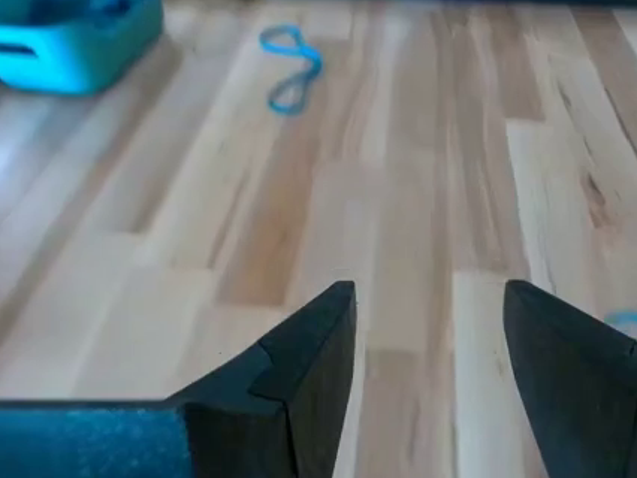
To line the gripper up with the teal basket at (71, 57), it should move 9.4 inches left and 1.9 inches up.
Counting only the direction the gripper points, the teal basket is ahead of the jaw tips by 10.3 inches.
